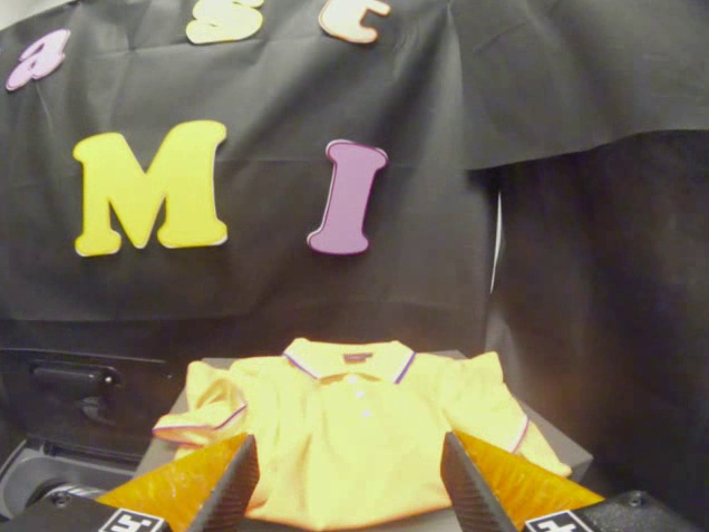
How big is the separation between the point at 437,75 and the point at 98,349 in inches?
43.89

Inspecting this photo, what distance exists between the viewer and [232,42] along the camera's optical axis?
64.1 cm

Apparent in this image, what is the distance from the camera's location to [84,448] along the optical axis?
0.390 meters

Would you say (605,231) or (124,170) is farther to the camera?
(124,170)

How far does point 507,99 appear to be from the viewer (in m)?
0.631

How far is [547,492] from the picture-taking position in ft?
0.243

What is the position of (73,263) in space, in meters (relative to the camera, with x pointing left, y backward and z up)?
(0.640, -0.629, 0.025)

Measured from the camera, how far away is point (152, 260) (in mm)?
682

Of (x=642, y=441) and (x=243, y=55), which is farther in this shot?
(x=243, y=55)

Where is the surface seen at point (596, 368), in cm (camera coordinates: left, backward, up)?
(-43.0, -50.3, -19.7)

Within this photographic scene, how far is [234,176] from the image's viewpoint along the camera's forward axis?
27.58 inches

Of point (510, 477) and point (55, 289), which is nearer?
point (510, 477)

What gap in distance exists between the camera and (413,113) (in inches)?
30.06

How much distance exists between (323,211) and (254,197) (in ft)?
0.492

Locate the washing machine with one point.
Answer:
(47, 483)

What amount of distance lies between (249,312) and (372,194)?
0.400 meters

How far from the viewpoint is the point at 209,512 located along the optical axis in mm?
70

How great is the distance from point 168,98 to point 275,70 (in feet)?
0.809

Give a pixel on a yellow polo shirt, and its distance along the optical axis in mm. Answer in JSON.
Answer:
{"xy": [348, 438], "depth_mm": 252}
